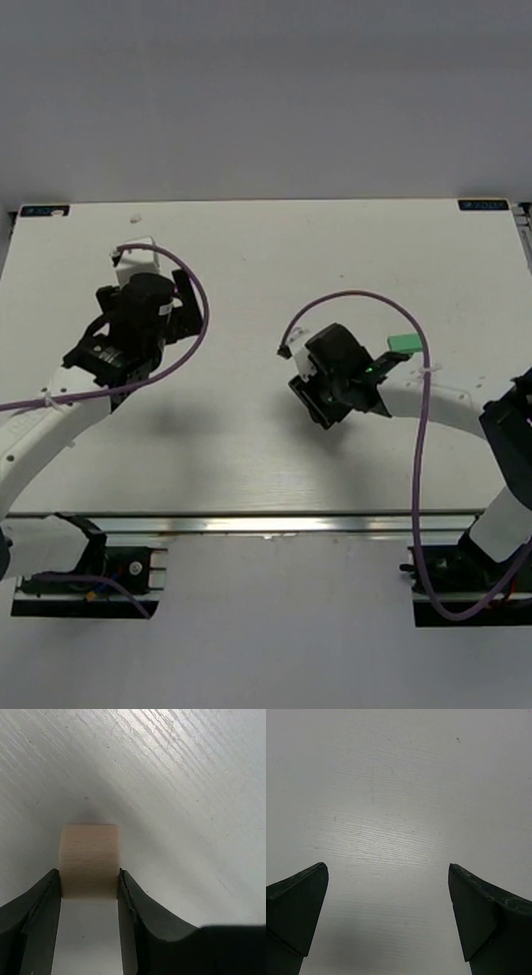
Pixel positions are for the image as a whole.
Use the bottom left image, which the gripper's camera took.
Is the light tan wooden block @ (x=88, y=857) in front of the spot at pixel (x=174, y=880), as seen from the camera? Yep
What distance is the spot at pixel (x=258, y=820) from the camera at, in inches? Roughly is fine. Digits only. 6
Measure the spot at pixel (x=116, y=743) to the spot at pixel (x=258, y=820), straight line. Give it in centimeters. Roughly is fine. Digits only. 9
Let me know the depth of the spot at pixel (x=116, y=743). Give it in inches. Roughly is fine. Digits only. 5
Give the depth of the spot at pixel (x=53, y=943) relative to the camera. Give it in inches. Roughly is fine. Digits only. 5
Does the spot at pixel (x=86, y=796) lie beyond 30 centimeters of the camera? Nope
